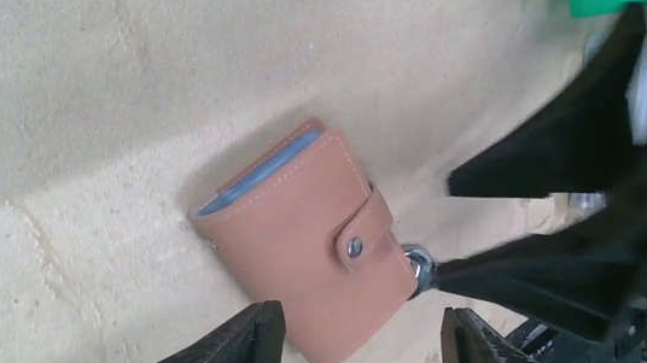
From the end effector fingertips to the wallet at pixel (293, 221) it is 90mm.
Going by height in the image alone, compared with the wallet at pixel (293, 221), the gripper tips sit lower.
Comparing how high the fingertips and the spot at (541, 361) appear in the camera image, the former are higher.
